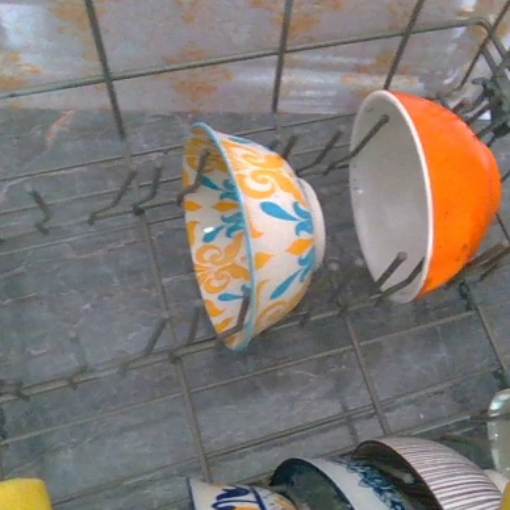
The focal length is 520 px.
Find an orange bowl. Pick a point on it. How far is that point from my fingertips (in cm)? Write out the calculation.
Where the fingertips would meet: pixel (276, 504), depth ~ 9.3 cm
Orange bowl: pixel (425, 180), depth ~ 23.5 cm
Ahead = object depth - fingertip depth = 23.5 - 9.3 = 14.2 cm
Right of the fingertips ~ 6.9 cm
Down from the fingertips ~ -9.5 cm
Distance = sqrt(ahead**2 + right**2 + down**2) = sqrt(14.2**2 + 6.9**2 + (-9.5)**2) = 18.4 cm
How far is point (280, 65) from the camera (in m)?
0.339
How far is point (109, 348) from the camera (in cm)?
34.4
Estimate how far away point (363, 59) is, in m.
0.384
